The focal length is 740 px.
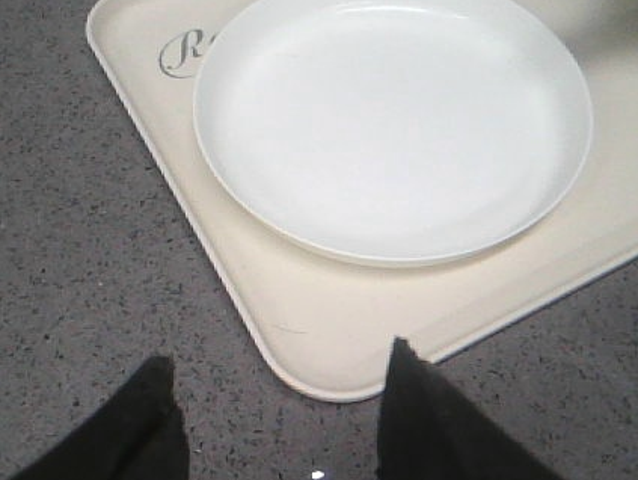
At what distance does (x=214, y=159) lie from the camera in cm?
33.2

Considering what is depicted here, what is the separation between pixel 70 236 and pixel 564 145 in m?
0.227

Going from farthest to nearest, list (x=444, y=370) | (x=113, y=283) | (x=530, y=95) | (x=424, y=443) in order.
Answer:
(x=530, y=95), (x=113, y=283), (x=444, y=370), (x=424, y=443)

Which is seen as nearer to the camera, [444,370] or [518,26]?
[444,370]

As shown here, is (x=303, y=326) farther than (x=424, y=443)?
Yes

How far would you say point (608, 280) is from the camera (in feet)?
1.031

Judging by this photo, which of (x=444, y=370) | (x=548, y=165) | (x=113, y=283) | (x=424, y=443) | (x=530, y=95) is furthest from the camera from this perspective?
(x=530, y=95)

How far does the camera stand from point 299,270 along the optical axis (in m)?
0.316

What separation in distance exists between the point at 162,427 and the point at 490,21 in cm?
33.8

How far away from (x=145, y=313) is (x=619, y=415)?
7.42 inches

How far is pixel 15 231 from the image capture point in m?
0.327

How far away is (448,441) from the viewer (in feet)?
0.307

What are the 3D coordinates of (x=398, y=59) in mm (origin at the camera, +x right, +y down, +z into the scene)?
(41, -93, 383)

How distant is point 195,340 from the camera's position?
0.298 metres

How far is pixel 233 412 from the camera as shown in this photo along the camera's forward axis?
0.282 m

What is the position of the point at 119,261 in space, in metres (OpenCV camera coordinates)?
(-0.087, 0.010, 0.319)

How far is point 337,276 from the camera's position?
1.032ft

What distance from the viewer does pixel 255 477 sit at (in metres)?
0.268

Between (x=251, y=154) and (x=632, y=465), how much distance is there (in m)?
0.202

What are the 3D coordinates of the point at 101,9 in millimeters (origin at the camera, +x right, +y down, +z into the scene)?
(-117, -123, 395)

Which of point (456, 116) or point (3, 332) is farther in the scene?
point (456, 116)

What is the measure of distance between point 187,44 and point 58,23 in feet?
0.249

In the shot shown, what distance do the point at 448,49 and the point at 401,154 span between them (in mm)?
76
